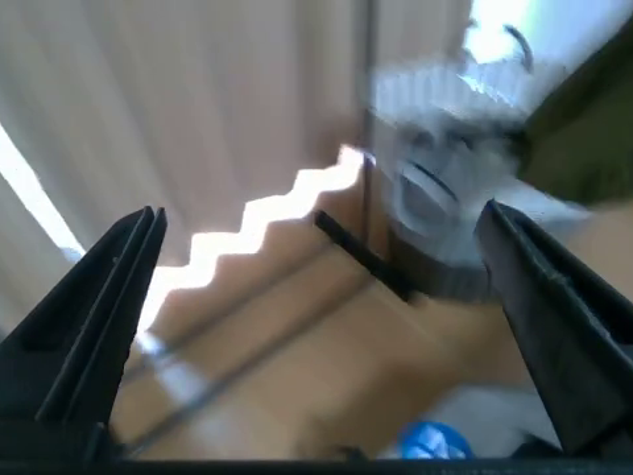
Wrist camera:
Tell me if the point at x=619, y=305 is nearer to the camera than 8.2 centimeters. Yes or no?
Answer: no
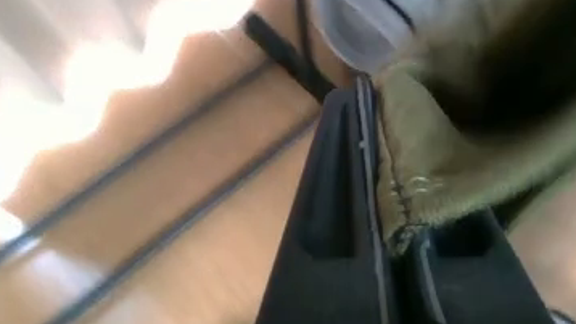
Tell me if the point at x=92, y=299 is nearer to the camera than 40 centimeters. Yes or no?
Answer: no
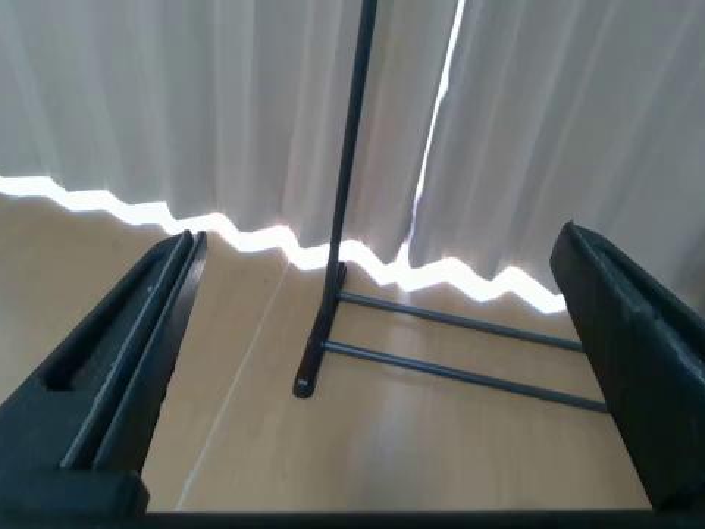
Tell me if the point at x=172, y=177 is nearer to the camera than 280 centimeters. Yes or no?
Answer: yes
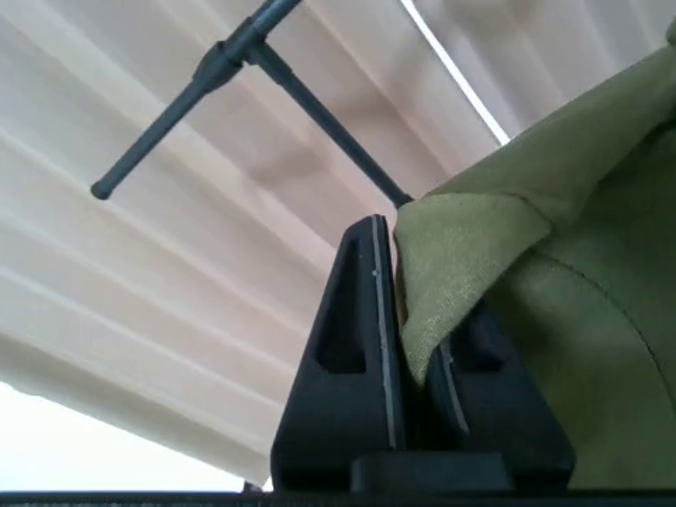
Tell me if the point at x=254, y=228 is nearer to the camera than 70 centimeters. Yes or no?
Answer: no
